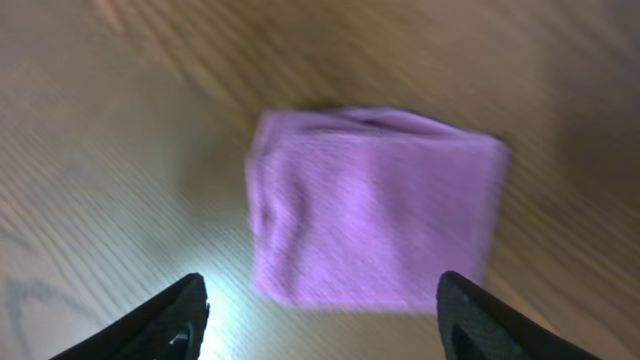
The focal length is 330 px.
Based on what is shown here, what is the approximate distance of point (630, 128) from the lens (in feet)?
0.722

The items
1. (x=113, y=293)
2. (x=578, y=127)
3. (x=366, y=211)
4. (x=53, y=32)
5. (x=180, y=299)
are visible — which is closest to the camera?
(x=180, y=299)

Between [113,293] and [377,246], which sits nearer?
[377,246]

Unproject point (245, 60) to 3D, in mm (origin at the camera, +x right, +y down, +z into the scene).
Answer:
(-56, -92, 252)

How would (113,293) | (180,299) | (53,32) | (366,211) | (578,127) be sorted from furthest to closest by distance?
(53,32) → (113,293) → (578,127) → (366,211) → (180,299)

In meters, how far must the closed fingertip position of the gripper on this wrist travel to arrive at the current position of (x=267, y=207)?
0.114

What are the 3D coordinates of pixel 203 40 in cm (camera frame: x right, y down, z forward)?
(-9.1, -11.0, 25.8)

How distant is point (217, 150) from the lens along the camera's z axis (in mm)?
249

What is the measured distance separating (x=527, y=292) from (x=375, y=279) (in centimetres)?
10.8

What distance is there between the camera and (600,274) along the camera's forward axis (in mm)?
215

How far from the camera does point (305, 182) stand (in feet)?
0.648

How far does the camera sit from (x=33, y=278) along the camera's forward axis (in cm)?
25.6

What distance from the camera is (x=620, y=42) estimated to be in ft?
0.738

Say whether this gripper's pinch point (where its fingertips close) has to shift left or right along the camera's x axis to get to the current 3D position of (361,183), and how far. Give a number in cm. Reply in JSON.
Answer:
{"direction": "right", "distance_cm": 2.7}

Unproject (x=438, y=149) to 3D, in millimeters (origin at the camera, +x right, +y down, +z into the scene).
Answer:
(78, -19, 207)

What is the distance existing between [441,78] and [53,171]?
314mm

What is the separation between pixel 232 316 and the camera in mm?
237

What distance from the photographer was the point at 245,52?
25.3 centimetres

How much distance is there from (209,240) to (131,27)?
18.7 centimetres

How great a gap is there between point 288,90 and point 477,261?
0.599 feet

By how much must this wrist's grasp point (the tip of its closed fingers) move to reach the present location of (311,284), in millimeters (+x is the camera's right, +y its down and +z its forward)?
(-3, 32, 110)

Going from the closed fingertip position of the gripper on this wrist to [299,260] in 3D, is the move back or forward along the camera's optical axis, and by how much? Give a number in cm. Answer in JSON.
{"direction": "forward", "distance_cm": 10.8}

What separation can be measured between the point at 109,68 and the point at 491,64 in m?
0.299

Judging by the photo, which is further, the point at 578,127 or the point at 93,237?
the point at 93,237

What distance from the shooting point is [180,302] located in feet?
0.254

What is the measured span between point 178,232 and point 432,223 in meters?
0.184

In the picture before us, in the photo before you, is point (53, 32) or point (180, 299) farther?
point (53, 32)
